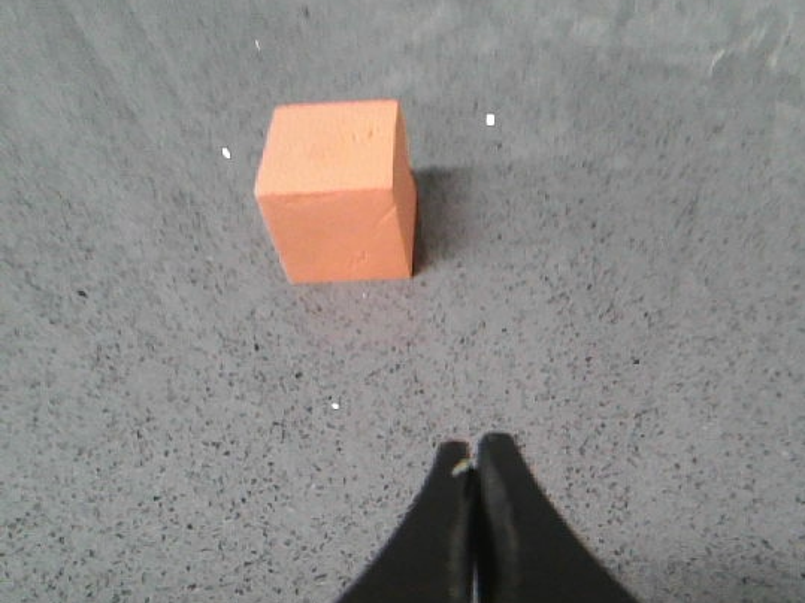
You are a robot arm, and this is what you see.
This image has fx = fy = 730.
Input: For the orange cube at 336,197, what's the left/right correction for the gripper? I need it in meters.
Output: I'd say 0.063 meters to the left.
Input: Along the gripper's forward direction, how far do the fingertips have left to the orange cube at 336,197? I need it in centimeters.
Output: 21.3 centimeters.
